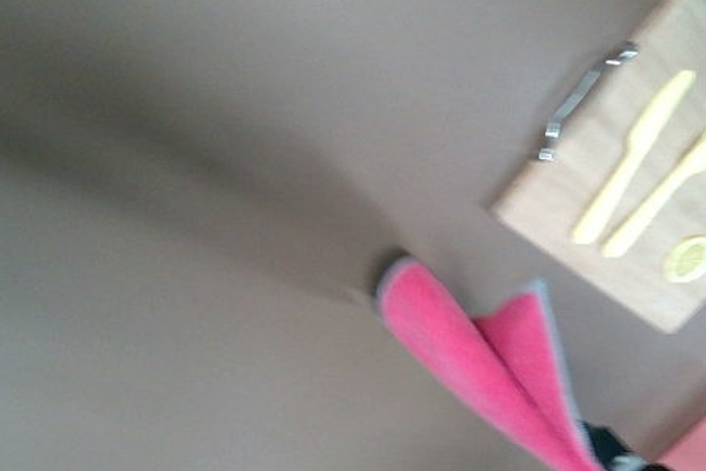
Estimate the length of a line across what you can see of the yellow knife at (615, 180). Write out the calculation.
Physical size ≈ 18.0 cm
Opposite edges: (577, 243), (683, 70)
Apparent size = √((683 - 577)² + (243 - 70)²) = 203 px
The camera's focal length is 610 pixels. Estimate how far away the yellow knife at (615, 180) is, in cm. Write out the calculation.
Distance from the camera = focal length × physical size / apparent size = 610 × 18.0 / 203 = 54.1 cm
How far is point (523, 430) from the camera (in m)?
0.406
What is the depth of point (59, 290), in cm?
45.5
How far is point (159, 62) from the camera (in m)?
0.388
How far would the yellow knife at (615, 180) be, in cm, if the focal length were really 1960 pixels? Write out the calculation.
Distance from the camera = focal length × physical size / apparent size = 1960 × 18.0 / 203 = 173.8 cm
